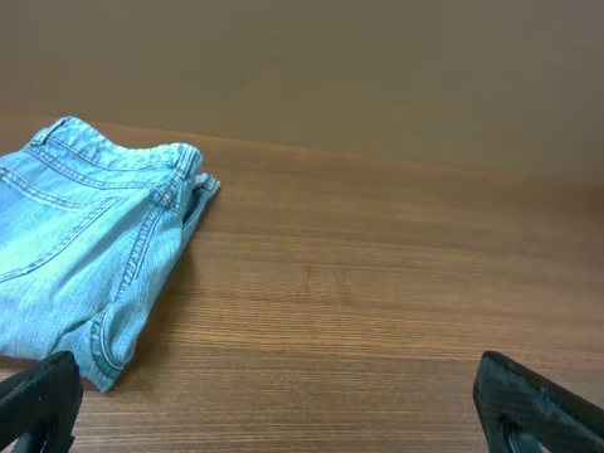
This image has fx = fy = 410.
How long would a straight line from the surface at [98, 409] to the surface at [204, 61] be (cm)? 44.7 centimetres
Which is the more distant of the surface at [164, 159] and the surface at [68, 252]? the surface at [164, 159]
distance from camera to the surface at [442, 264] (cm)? 44.0 centimetres
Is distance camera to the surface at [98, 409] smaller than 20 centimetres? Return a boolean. false
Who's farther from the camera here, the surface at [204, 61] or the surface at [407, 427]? the surface at [204, 61]
